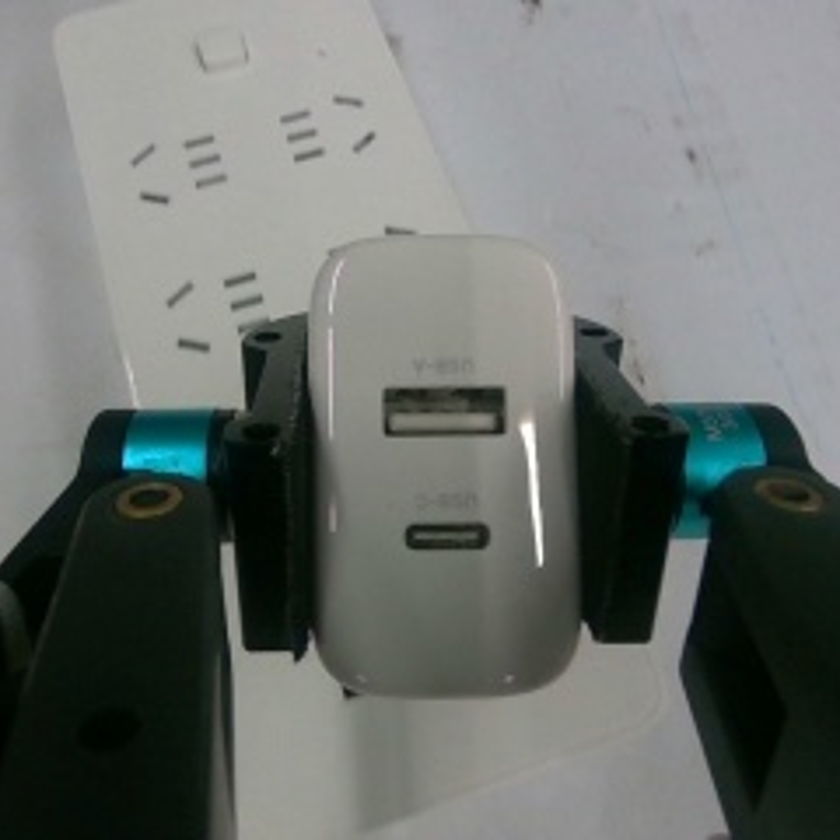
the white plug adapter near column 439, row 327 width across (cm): 3.3
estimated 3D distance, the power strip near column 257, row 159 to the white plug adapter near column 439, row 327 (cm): 10.8
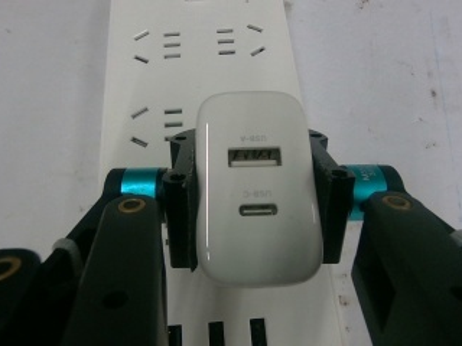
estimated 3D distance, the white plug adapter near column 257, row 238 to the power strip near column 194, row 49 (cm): 9.7
